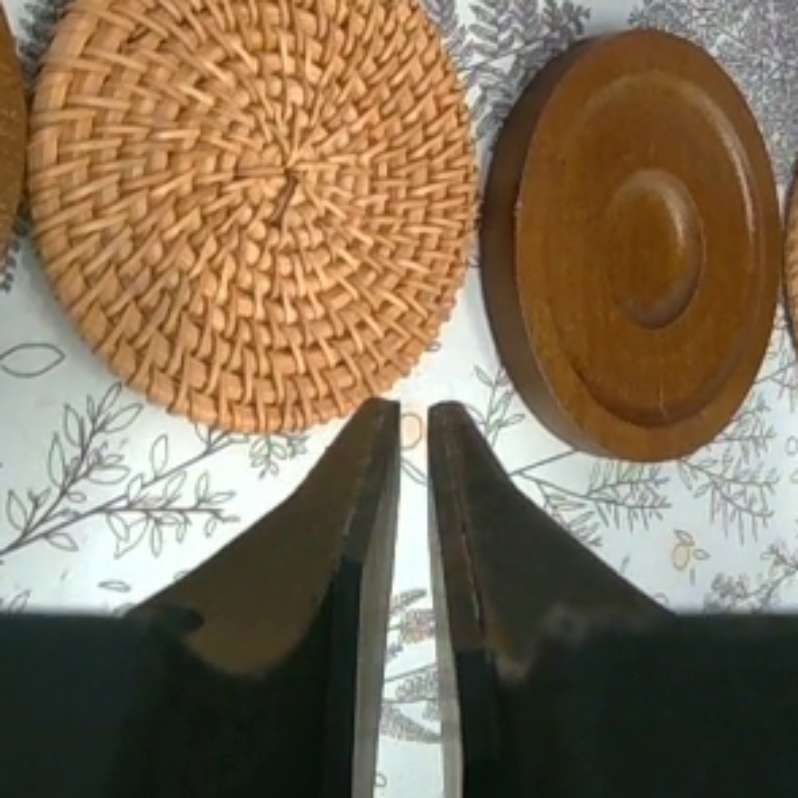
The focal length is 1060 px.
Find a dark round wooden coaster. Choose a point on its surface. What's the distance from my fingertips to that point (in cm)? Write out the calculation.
Where the fingertips would meet: pixel (407, 419), depth ≈ 14.9 cm
Dark round wooden coaster: pixel (628, 206), depth ≈ 26.6 cm
Ahead = object depth - fingertip depth = 26.6 - 14.9 = 11.7 cm
Right of the fingertips ≈ 5.3 cm
Down from the fingertips ≈ -3.9 cm
Distance = √(ahead² + right² + down²) = √(11.7² + 5.3² + (-3.9)²) = 13.4 cm
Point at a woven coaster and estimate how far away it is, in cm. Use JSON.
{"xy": [255, 150], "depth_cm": 19.5}
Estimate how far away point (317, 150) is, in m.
0.204
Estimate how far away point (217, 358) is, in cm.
18.9
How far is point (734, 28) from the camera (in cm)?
30.6
